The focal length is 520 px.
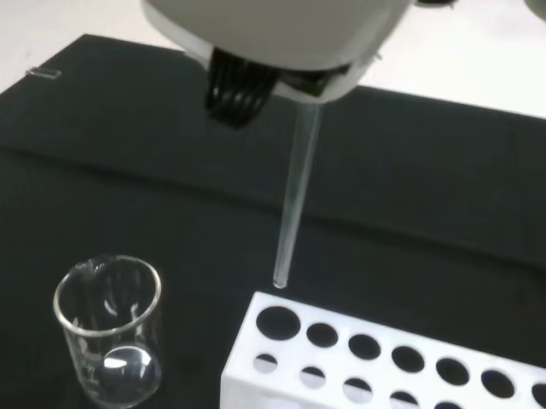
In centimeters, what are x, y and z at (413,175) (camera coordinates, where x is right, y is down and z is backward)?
(17.1, -3.6, -64.9)

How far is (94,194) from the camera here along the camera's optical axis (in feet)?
1.86

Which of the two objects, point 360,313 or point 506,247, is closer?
point 360,313

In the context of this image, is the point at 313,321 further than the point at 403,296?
No

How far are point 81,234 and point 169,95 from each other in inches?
11.58

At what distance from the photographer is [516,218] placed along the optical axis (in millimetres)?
602

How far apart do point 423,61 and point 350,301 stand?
0.57m

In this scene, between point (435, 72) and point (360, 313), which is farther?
point (435, 72)

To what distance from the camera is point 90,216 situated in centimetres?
54.1

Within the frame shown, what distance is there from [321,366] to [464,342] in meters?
0.19

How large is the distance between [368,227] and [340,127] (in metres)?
0.20

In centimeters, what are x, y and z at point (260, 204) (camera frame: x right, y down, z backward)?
(-1.7, 0.0, -58.0)

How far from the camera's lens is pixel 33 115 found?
67.3 cm

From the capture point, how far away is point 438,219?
58.9cm

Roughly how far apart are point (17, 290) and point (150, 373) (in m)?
0.16

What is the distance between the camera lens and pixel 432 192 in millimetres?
626

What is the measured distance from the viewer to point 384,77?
0.85 meters

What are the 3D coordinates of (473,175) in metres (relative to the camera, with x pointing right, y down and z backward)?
(0.250, -0.038, -0.661)

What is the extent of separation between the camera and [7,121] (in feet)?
2.16

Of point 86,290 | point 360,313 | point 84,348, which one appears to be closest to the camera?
point 84,348

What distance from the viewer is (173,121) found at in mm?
694

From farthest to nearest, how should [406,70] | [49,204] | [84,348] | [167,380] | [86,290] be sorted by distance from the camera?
[406,70] → [49,204] → [167,380] → [86,290] → [84,348]

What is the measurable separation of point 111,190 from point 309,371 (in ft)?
1.11
